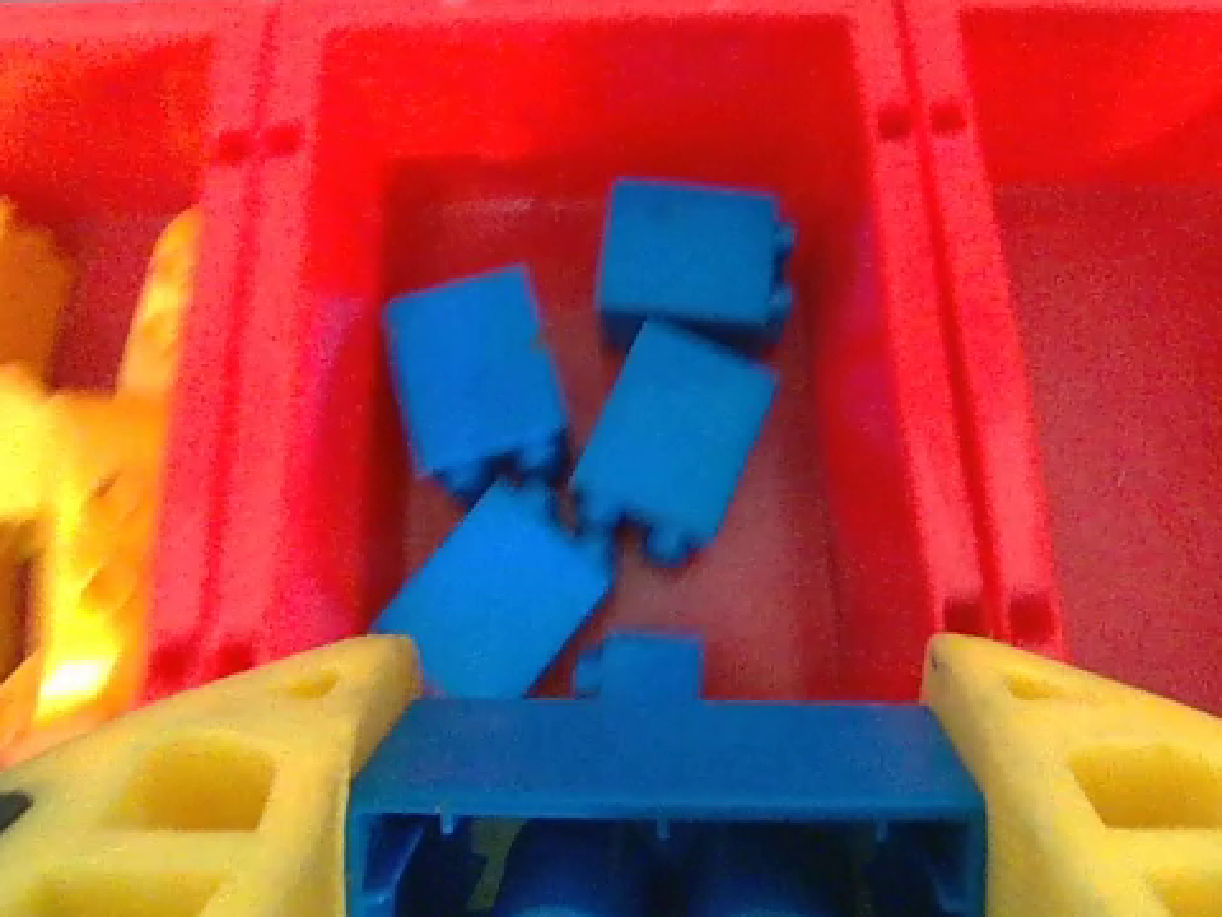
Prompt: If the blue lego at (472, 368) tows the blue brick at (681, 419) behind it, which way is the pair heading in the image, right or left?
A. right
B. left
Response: B

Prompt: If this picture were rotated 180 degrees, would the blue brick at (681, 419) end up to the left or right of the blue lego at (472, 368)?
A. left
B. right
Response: A

